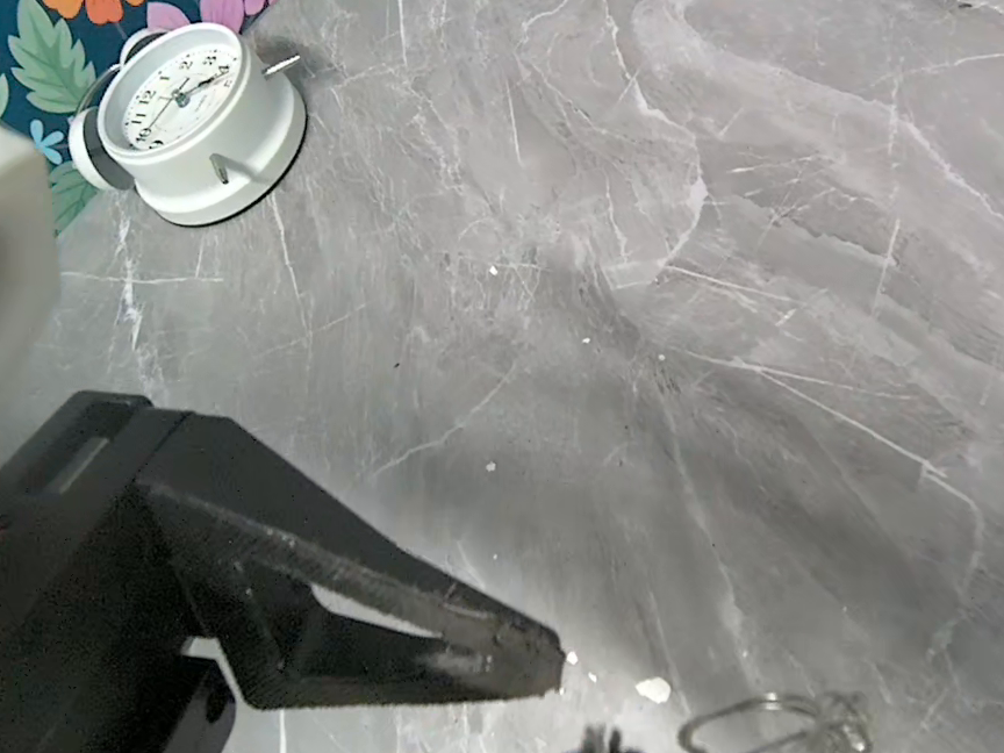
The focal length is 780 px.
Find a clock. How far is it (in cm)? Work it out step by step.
Position in the image: (192, 121)
Edge pixels: (108, 75), (289, 168)
Size in pixels = sqrt((289 - 108)**2 + (168 - 75)**2) = 203 px
Real size ~ 12.7 cm
Distance = focal length * real size / size in pixels = 780 * 12.7 / 203 = 48.8 cm
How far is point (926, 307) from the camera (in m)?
0.350
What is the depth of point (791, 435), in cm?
33.9
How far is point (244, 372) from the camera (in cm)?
43.2
